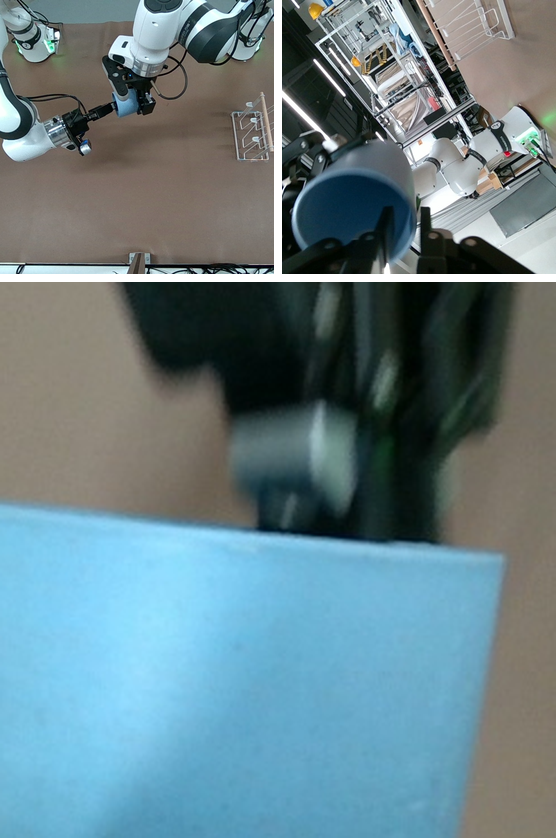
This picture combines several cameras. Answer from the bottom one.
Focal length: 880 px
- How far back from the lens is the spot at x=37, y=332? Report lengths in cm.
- roughly 51.9cm
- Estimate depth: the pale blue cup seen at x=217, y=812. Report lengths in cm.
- roughly 12.6cm
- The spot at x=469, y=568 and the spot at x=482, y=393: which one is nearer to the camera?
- the spot at x=469, y=568
